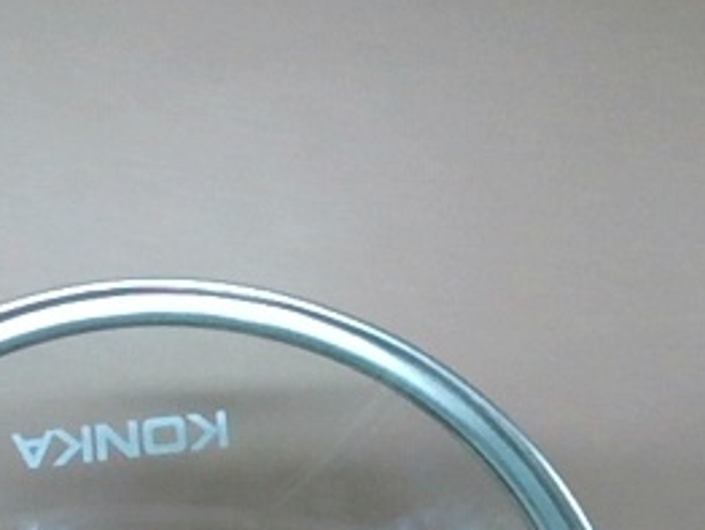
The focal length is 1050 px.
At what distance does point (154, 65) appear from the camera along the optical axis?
0.372 m

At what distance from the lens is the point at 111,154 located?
0.368m

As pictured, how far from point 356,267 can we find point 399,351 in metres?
0.128

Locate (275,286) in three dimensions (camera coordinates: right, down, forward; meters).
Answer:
(-0.028, 0.008, 0.372)

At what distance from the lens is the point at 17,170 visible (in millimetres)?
363

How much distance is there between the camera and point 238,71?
376 millimetres

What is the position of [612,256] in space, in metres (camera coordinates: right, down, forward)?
(0.092, -0.002, 0.389)

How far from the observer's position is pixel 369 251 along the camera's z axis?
0.378 metres

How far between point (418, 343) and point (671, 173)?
0.110 m

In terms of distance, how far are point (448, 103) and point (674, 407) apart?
137 mm

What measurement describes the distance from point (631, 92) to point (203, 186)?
15.8cm

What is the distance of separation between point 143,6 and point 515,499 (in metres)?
0.222

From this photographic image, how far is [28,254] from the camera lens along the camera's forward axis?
0.361 metres

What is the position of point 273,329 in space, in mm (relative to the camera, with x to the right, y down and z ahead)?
(-20, 16, 256)

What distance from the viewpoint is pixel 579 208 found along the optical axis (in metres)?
0.389

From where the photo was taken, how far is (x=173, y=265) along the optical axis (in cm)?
36.8

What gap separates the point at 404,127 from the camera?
0.383m

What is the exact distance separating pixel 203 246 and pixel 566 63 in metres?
0.146
